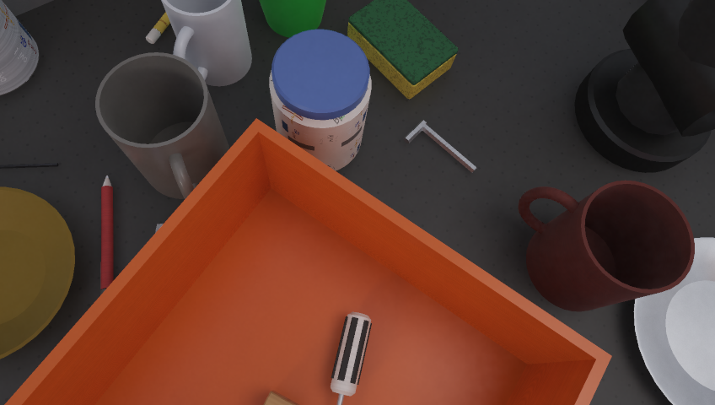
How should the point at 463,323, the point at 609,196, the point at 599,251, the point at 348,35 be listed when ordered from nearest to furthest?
the point at 609,196 → the point at 463,323 → the point at 599,251 → the point at 348,35

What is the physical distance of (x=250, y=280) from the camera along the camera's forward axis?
0.452 metres

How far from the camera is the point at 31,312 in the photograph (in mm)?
424

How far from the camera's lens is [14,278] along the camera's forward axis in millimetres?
436

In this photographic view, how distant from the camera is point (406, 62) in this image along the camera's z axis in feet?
1.662

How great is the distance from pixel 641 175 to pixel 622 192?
13.2cm

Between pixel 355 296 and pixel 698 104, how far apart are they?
326 millimetres

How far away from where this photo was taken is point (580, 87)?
1.772 feet

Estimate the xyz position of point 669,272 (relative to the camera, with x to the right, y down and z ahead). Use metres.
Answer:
(0.246, 0.055, 0.398)

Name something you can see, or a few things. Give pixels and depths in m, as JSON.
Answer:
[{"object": "pen", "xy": [107, 235], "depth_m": 0.449}, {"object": "jar", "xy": [321, 94], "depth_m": 0.388}, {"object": "mug", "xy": [212, 38], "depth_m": 0.447}]

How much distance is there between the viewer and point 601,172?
0.520 metres

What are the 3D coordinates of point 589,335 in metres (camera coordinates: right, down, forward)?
(0.214, 0.122, 0.463)

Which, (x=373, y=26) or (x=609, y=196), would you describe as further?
(x=373, y=26)

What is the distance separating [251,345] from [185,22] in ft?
0.923

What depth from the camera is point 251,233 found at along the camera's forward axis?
1.531ft

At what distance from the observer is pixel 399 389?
0.432 m

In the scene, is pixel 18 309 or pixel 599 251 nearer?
pixel 18 309

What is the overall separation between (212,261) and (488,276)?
24.6cm
